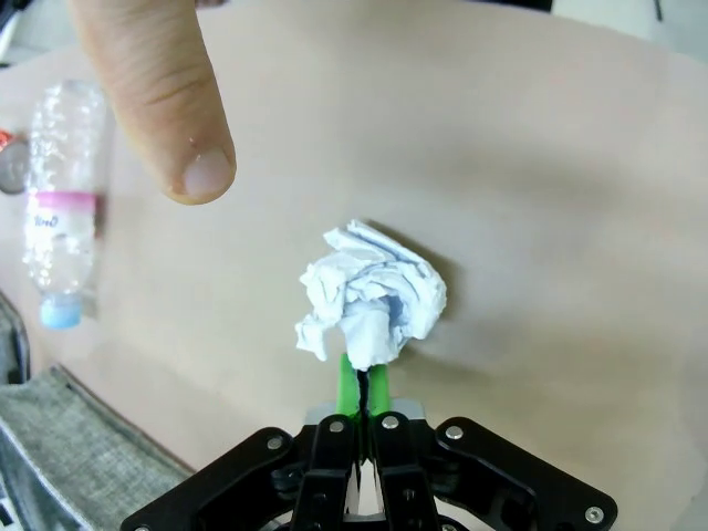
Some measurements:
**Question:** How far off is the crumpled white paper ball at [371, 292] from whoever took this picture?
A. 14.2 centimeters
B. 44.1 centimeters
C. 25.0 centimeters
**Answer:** A

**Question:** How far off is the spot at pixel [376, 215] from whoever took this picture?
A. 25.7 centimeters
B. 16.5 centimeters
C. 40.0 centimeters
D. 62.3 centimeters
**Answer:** B

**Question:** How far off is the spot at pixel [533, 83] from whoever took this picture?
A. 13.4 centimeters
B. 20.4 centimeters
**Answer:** A

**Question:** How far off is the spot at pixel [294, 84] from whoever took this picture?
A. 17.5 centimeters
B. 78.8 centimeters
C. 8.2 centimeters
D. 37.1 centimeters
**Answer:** A

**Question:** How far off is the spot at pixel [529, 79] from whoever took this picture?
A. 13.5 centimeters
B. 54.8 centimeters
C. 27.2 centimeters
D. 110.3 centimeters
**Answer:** A

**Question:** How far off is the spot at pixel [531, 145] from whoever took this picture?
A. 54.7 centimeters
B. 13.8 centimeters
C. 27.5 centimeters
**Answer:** B

